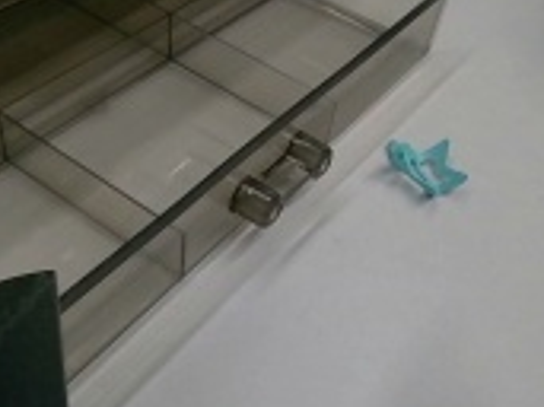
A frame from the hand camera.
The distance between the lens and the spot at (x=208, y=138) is 22.1 centimetres.
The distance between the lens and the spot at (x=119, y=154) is 21.1 centimetres.
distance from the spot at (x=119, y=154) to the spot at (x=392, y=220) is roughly 8.5 centimetres
